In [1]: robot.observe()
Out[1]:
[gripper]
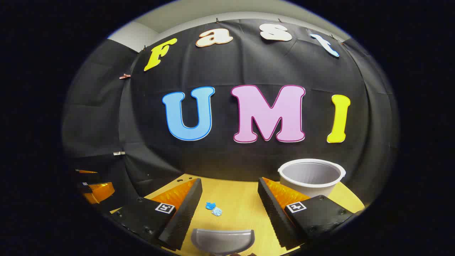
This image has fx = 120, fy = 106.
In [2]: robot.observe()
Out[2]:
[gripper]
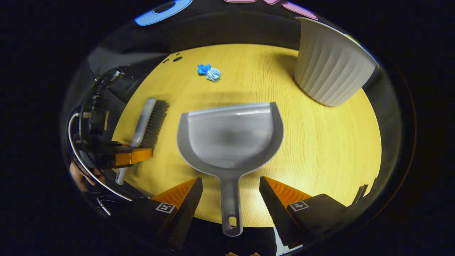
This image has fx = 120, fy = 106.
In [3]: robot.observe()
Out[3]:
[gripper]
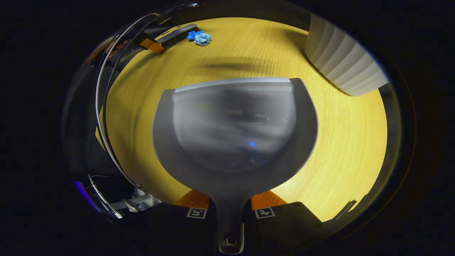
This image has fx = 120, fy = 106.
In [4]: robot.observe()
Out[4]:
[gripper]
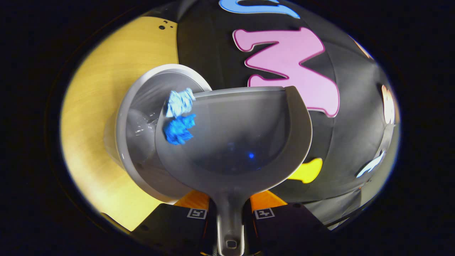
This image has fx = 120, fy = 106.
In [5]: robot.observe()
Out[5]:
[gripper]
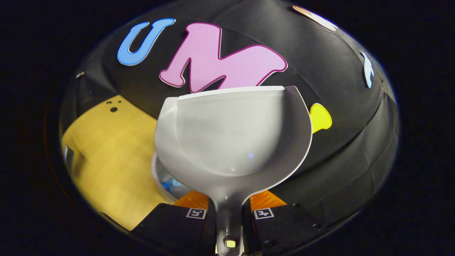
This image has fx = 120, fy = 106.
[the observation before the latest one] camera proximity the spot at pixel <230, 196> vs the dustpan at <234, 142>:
spot at pixel <230, 196>
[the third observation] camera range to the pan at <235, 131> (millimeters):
153
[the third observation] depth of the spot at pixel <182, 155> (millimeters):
146
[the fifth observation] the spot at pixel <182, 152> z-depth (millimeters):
147
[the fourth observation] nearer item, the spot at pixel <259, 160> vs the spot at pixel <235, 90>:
spot at pixel <259, 160>
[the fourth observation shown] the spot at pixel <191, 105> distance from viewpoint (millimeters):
172
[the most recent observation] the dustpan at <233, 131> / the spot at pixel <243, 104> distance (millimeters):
46
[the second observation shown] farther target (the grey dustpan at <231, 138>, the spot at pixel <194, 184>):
grey dustpan at <231, 138>
